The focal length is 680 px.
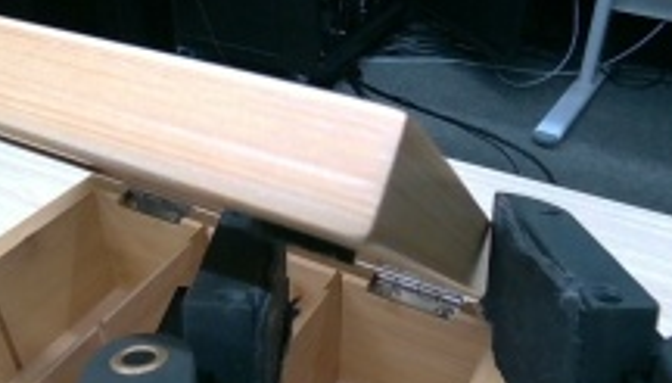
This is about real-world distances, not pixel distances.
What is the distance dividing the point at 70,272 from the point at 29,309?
0.027 m

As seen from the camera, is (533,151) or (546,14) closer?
(533,151)

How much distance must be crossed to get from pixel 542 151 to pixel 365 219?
1.678 meters

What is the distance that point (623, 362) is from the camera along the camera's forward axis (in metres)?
0.072

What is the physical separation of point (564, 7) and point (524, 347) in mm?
2163

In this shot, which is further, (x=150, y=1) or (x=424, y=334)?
(x=150, y=1)

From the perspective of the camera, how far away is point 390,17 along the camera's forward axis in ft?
7.055

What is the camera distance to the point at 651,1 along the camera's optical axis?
173.5cm

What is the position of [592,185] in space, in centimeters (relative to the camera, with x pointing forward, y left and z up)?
(154.3, -58.5, 1.4)

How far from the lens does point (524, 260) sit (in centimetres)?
8.5

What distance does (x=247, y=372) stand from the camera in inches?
2.83

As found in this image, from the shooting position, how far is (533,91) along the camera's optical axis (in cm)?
192.1

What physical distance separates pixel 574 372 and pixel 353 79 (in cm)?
191.3

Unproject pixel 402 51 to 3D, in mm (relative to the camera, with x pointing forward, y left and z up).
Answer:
(2143, -211, 441)

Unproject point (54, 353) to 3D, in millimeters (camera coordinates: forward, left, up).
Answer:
(335, 140, -81)

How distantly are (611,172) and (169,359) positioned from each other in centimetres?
166.1

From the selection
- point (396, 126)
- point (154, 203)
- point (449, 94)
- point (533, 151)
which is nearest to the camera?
point (396, 126)

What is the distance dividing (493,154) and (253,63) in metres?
0.690

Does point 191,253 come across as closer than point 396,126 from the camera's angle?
No

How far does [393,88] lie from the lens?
1.931 metres

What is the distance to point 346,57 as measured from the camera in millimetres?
1937

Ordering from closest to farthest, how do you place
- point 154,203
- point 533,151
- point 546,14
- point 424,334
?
1. point 424,334
2. point 154,203
3. point 533,151
4. point 546,14

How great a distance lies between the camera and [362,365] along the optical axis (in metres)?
0.309
